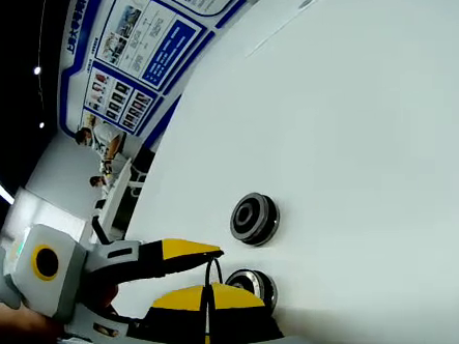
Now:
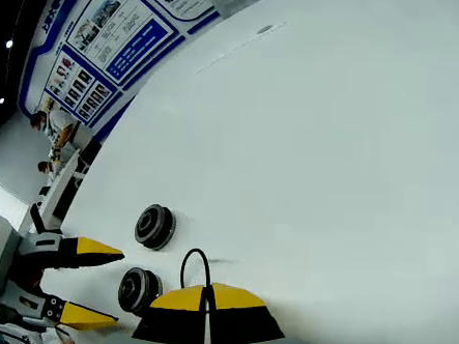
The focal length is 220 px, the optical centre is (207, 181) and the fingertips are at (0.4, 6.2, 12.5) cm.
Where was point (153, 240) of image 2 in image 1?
[258, 235]
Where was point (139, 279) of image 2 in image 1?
[250, 282]
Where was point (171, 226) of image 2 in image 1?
[276, 216]
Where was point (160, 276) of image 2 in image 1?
[271, 276]
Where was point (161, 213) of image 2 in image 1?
[263, 203]
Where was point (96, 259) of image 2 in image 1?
[189, 262]
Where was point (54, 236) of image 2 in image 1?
[129, 244]
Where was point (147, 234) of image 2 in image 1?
[250, 229]
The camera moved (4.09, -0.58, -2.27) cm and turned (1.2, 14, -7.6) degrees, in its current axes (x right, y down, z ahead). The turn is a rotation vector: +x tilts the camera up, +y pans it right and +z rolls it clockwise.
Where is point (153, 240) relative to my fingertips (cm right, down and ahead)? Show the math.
In image 1: (258, 235)
Lens distortion: too large to triangulate
Depth ≈ 18.7 cm
Right of the camera ≈ -4.7 cm
Down from the camera ≈ 5.3 cm
From the fingertips = (right, down, depth) − fingertips = (-4.7, 5.3, 18.7) − (0.4, 6.2, 12.5) = (-5.1, -0.9, 6.2) cm
Is that point where the fingertips would close? no
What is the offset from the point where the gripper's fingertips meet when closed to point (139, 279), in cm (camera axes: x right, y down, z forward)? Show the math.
In image 1: (250, 282)
Lens distortion: too large to triangulate
Depth ≈ 16.0 cm
Right of the camera ≈ -5.5 cm
Down from the camera ≈ 7.9 cm
From the fingertips = (right, down, depth) − fingertips = (-5.5, 7.9, 16.0) − (0.4, 6.2, 12.5) = (-5.9, 1.7, 3.5) cm
Is that point where the fingertips would close? no
